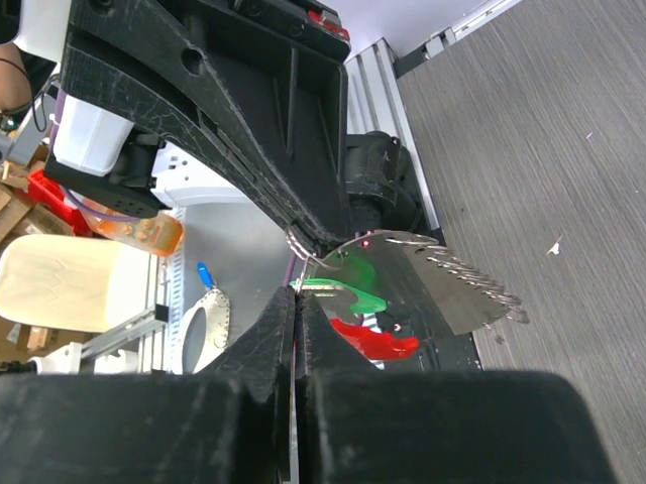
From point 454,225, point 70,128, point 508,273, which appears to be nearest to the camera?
point 70,128

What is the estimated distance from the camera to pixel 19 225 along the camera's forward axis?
2.520 metres

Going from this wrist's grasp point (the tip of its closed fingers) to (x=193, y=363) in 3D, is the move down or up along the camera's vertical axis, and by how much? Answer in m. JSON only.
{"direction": "down", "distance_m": 0.172}

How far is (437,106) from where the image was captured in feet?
1.864

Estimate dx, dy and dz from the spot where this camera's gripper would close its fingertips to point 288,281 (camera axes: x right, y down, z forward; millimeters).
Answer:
(-40, 37, 468)

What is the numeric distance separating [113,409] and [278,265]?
0.609m

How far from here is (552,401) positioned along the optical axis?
0.034 metres

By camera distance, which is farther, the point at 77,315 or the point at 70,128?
the point at 77,315

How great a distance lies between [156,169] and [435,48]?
41.8cm

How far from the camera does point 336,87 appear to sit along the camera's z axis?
0.179m

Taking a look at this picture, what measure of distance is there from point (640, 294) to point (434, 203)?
0.220 metres

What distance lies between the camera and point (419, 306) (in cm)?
17.1

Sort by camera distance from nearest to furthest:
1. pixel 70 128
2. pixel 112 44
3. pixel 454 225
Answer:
pixel 112 44 → pixel 70 128 → pixel 454 225

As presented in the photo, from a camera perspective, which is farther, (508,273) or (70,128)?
(508,273)

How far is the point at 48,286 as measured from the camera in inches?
60.48

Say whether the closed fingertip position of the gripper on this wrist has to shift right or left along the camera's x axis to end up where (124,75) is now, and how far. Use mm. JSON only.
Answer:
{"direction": "left", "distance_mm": 61}

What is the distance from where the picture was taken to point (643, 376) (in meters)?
0.354

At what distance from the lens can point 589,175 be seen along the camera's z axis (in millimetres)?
430

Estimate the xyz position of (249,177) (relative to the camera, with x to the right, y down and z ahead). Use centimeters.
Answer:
(-2.6, -2.3, 15.5)

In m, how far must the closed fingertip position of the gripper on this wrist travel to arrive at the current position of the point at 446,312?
0.063

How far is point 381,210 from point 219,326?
352mm

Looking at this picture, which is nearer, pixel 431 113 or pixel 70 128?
pixel 70 128

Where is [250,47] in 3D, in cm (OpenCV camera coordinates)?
(-2.7, -7.4, 16.5)

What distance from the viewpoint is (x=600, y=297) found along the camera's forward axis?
1.278 feet

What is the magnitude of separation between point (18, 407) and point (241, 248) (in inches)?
26.78

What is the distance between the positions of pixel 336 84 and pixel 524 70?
42.4 cm

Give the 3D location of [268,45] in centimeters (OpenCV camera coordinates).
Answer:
(-2.1, -7.5, 16.6)
